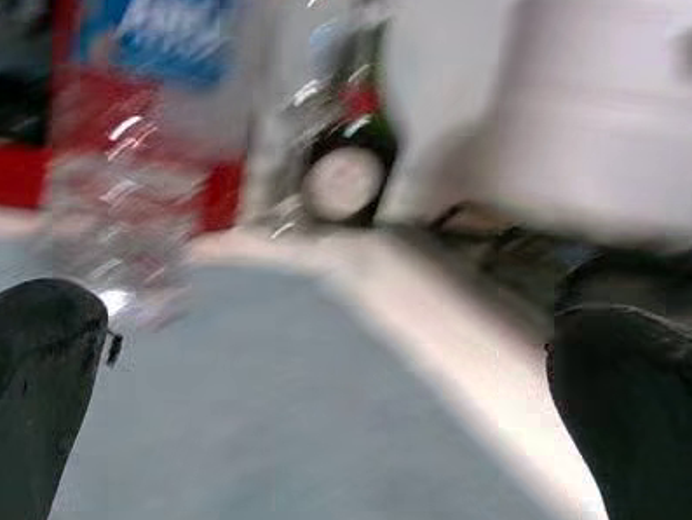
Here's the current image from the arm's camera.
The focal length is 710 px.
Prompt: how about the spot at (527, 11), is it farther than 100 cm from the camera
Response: no

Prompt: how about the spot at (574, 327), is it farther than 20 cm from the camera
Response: no

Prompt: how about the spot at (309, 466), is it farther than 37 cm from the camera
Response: no

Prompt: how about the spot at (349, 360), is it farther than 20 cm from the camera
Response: yes

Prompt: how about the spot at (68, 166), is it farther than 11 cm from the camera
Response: yes

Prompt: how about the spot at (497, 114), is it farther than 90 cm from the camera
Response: no

